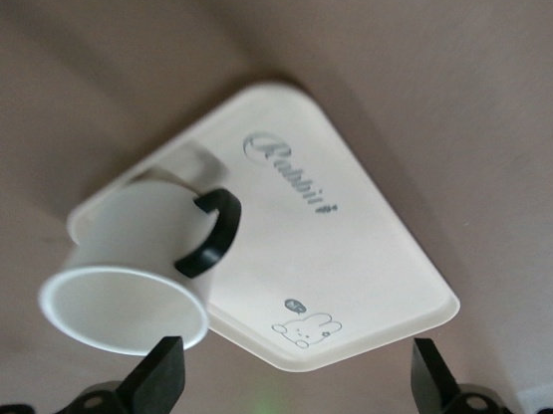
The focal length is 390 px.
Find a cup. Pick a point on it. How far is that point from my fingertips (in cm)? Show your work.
Where the fingertips would meet: pixel (297, 359), depth ≈ 16.4 cm
Cup: pixel (127, 291), depth ≈ 27.6 cm
Ahead = object depth − fingertip depth = 27.6 − 16.4 = 11.2 cm
Right of the fingertips ≈ -13.0 cm
Down from the fingertips ≈ -0.6 cm
Total distance = √(ahead² + right² + down²) = √(11.2² + (-13.0)² + (-0.6)²) = 17.2 cm
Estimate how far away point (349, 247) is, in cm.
32.5
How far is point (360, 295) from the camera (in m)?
0.37
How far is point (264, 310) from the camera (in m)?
0.38
